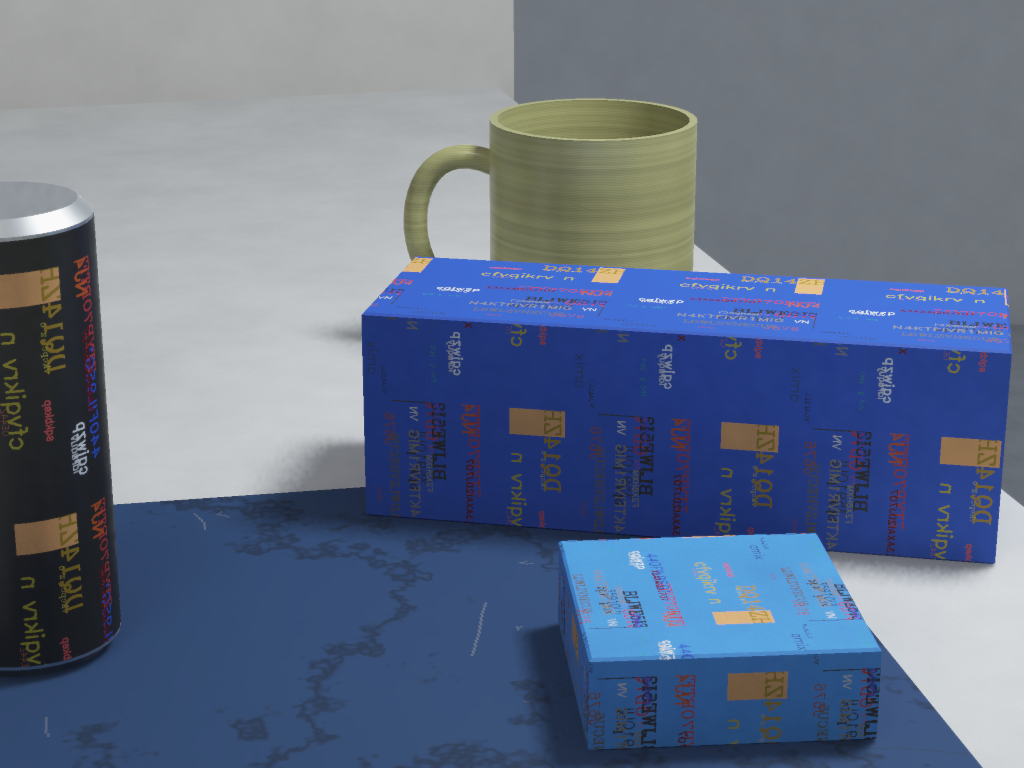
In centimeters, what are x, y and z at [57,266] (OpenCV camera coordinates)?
(-12.2, -3.2, 56.8)

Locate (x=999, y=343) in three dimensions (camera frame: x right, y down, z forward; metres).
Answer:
(0.153, -0.013, 0.661)

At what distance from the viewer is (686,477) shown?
688mm

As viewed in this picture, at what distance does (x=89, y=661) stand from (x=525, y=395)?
16.8 centimetres

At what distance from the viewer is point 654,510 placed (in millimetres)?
694

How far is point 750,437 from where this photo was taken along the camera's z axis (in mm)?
679

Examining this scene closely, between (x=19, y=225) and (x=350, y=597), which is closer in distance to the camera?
(x=19, y=225)

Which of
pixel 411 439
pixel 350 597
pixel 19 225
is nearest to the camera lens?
pixel 19 225

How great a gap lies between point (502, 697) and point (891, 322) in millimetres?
189

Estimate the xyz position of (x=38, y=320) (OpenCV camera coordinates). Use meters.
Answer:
(-0.128, -0.017, 0.569)

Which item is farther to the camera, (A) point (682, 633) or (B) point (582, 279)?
(B) point (582, 279)

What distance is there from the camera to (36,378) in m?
0.573

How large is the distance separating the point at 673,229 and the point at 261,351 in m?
0.183

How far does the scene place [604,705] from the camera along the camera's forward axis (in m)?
0.556

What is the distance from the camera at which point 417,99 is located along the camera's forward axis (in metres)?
1.403

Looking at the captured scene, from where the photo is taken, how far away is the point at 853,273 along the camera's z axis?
344.3cm

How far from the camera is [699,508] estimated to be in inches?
27.20

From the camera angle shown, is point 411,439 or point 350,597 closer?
point 350,597

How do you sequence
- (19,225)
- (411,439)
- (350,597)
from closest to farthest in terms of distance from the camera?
(19,225) < (350,597) < (411,439)

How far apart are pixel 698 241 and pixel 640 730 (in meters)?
2.944

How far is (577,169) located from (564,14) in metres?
2.627

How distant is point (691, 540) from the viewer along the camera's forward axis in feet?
2.056

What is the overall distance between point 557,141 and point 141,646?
28.8cm
